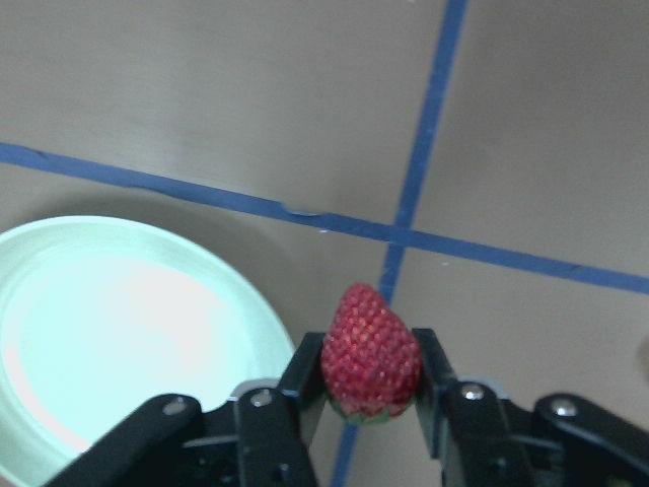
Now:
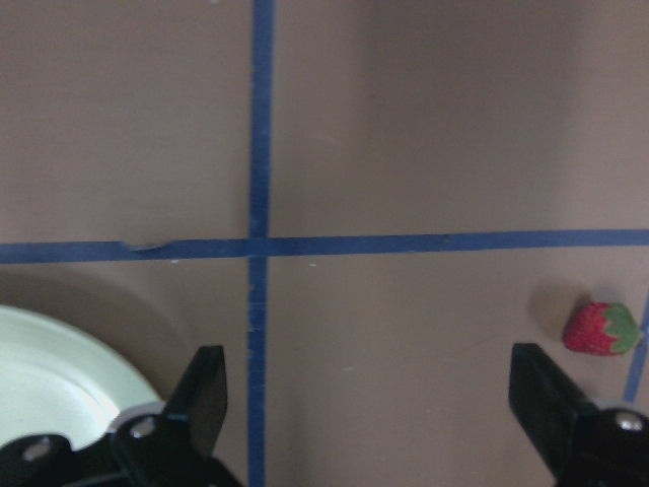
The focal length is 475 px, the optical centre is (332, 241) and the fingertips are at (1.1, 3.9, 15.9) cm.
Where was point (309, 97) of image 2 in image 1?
[478, 108]
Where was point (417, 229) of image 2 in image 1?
[551, 253]
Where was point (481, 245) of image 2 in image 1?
[607, 282]
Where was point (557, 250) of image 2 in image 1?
out of view
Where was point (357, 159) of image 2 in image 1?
[510, 175]
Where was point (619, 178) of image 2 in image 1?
out of view
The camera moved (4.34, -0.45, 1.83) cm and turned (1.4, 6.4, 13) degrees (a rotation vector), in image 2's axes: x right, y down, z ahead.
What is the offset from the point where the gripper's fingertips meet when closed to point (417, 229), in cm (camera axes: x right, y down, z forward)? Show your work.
Same point in image 1: (551, 253)
Lens distortion: small
Corrected for the turn = (551, 253) rotated by (-1.4, -6.4, -13) degrees = (488, 222)
Disparity in x = 488 - 417 = 71 px
Pixels from centre = 488 - 332 = 156 px
Depth = (focal length * move right - pixels from centre * move ahead) / disparity = (475 * 4.34 - 156 * 1.83) / 71 = (2061.5 - 285.48) / 71 = 1776.02 / 71 = 25.0 cm
Right of the camera = (x - centre x) * depth / focal length = (417 - 332) * 25.0 / 475 = 4.5 cm
Down from the camera = (y - centre y) * depth / focal length = (229 - 241) * 25.0 / 475 = -0.6 cm
From the fingertips = (right, down, depth) - fingertips = (4.5, -0.6, 25.0) - (1.1, 3.9, 15.9) = (3.4, -4.5, 9.1) cm
Would the fingertips close on that exact spot? no
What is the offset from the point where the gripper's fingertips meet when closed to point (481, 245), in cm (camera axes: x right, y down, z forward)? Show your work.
Same point in image 1: (607, 282)
Lens distortion: small
Corrected for the turn = (607, 282) rotated by (-1.4, -6.4, -13) degrees = (544, 237)
Disparity in x = 544 - 481 = 63 px
Pixels from centre = 544 - 332 = 212 px
Depth = (focal length * move right - pixels from centre * move ahead) / disparity = (475 * 4.34 - 212 * 1.83) / 63 = (2061.5 - 387.96) / 63 = 1673.54 / 63 = 26.6 cm
Right of the camera = (x - centre x) * depth / focal length = (481 - 332) * 26.6 / 475 = 8.3 cm
Down from the camera = (y - centre y) * depth / focal length = (245 - 241) * 26.6 / 475 = 0.2 cm
From the fingertips = (right, down, depth) - fingertips = (8.3, 0.2, 26.6) - (1.1, 3.9, 15.9) = (7.2, -3.7, 10.7) cm
Would the fingertips close on that exact spot? no
